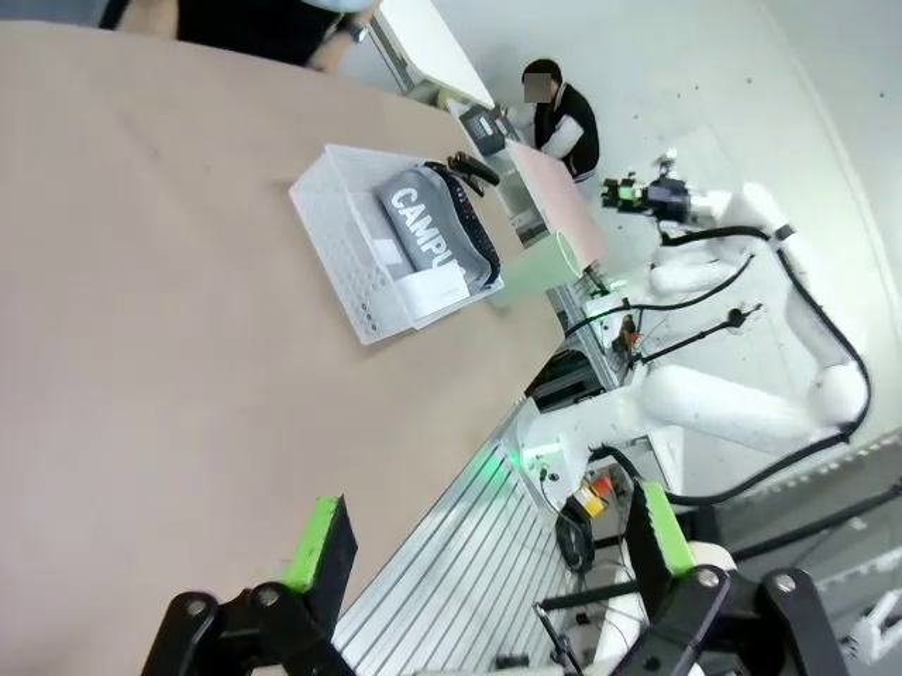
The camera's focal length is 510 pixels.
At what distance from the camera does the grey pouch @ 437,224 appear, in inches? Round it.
The distance from the camera to the grey pouch @ 437,224 is 27 in.
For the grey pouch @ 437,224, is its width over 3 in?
yes
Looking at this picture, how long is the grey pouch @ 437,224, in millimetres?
The real-world length of the grey pouch @ 437,224 comes to approximately 189 mm.
